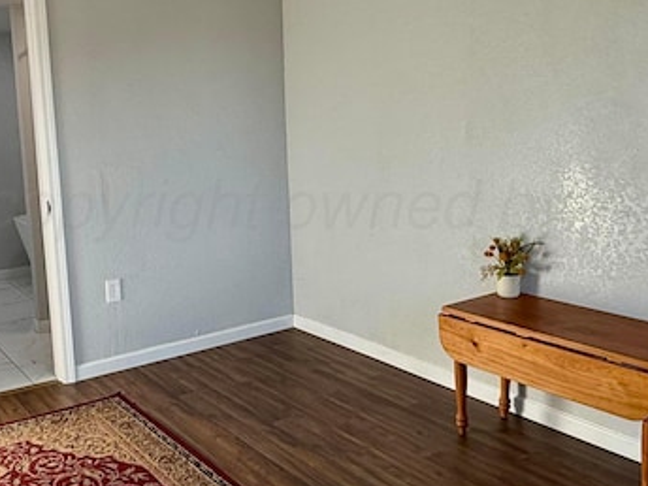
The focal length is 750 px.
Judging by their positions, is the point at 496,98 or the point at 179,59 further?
the point at 179,59

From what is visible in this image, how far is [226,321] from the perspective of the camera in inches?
178

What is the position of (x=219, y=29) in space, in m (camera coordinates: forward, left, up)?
(4.22, 0.61, 1.24)

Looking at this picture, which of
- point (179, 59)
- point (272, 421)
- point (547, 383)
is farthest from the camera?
point (179, 59)

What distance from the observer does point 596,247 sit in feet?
10.2

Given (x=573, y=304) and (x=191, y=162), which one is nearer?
(x=573, y=304)

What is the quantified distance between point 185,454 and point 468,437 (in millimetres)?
1195

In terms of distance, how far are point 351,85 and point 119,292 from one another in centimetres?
171

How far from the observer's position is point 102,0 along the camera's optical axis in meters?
3.78

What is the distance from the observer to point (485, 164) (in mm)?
3463

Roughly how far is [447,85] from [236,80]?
136 centimetres

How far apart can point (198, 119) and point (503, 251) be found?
6.22 feet

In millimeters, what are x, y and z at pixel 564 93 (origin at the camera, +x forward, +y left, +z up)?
(3111, -962, 610)

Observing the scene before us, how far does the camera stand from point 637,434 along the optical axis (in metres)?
3.06

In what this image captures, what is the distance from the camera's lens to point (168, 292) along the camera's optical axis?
13.9 ft

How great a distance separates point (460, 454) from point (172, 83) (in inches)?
95.7

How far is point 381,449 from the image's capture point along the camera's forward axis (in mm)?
3184

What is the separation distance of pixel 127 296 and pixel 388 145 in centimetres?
166

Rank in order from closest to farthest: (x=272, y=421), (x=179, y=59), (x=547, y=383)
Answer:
(x=547, y=383) → (x=272, y=421) → (x=179, y=59)

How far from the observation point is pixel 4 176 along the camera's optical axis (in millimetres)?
6342

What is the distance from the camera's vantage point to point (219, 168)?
4345mm

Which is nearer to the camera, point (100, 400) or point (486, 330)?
point (486, 330)

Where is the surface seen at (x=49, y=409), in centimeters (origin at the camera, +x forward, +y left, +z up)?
(359, 135, -82)
